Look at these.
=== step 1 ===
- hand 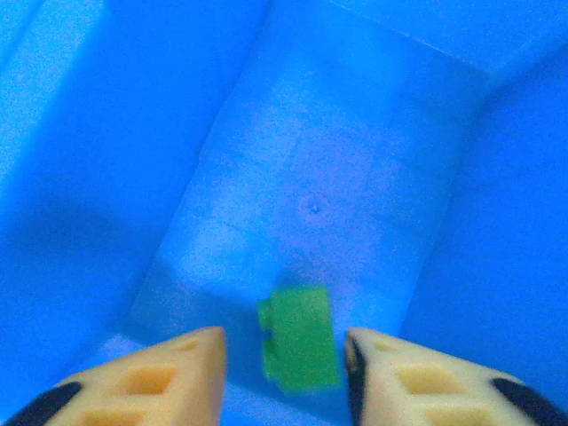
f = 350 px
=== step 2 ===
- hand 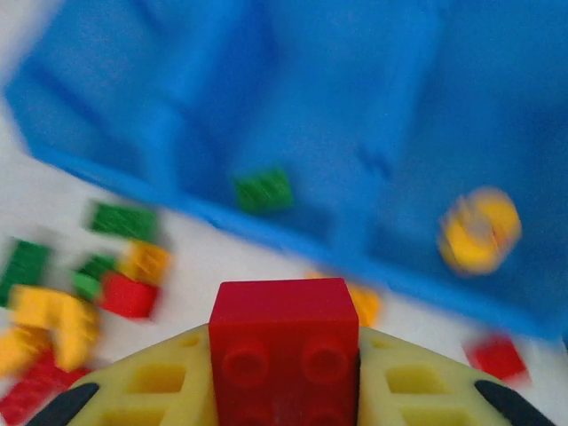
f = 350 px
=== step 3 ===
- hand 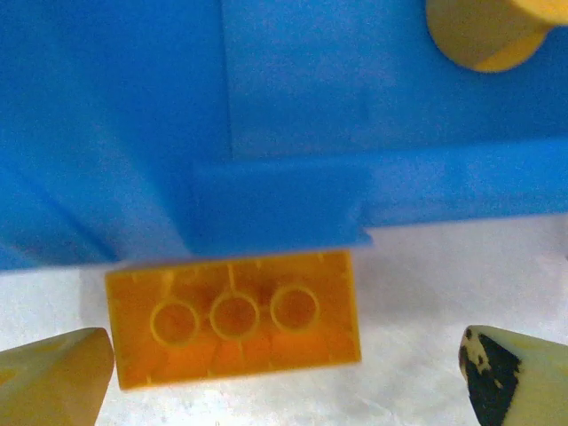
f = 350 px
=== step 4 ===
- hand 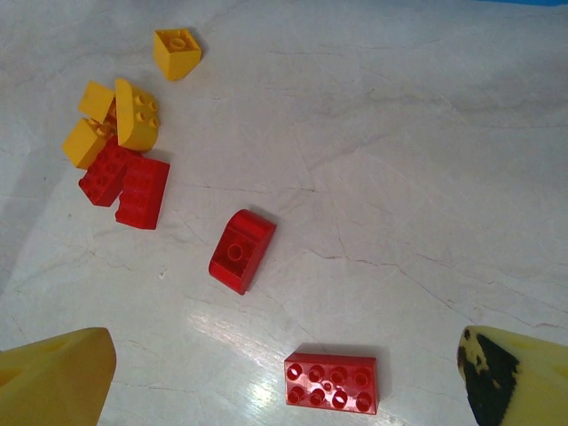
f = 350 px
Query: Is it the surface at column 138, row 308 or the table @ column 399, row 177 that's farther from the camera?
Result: the surface at column 138, row 308
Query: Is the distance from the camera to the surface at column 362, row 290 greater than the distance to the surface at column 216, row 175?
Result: no
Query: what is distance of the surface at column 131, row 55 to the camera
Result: 0.355 m
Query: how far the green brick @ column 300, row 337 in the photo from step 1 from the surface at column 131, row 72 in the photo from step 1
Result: 0.100 m
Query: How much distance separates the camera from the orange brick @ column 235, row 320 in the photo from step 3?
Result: 0.093 m
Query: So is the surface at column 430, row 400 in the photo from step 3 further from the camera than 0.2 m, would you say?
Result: no
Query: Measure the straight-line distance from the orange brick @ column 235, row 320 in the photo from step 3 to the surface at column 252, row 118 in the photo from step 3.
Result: 0.061 m
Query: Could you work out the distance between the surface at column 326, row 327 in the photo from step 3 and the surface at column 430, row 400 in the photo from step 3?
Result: 0.055 m
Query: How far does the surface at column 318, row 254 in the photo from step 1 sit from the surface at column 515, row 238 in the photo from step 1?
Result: 0.083 m
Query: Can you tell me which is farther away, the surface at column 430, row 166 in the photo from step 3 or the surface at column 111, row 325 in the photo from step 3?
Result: the surface at column 111, row 325 in the photo from step 3
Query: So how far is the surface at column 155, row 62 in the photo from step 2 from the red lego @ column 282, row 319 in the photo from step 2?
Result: 0.410 m
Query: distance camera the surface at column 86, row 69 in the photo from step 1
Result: 0.069 m
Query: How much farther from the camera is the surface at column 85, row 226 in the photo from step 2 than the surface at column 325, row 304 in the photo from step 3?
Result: 0.265 m
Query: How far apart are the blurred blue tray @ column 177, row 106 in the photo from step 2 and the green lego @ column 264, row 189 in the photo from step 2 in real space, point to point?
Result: 0.105 m
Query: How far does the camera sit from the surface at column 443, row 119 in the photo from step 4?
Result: 0.244 m
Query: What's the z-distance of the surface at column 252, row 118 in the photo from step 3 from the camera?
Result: 0.109 m
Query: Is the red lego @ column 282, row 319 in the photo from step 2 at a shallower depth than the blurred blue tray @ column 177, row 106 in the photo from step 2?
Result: yes
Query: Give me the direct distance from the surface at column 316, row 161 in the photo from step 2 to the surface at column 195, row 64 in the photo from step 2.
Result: 0.143 m
